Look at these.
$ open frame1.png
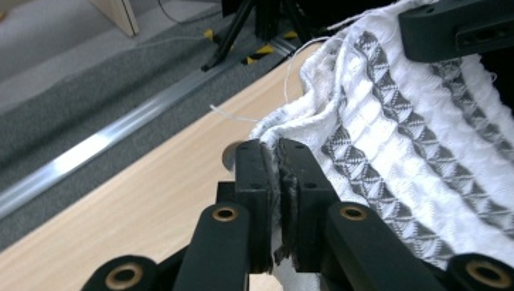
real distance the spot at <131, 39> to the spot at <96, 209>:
1.38 m.
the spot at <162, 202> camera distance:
0.35 m.
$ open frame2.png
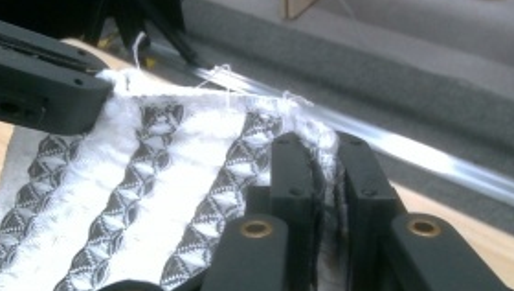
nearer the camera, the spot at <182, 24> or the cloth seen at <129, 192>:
The cloth seen at <129, 192>.
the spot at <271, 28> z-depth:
1.74 m.
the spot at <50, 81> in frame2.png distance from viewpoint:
0.13 m.
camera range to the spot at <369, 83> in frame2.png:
1.46 m.
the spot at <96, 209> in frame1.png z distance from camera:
0.35 m.
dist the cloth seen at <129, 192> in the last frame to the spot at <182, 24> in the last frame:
1.50 m.
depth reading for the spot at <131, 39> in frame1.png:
1.50 m.
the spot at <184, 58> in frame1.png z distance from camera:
1.42 m.
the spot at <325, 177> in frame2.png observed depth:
0.09 m.
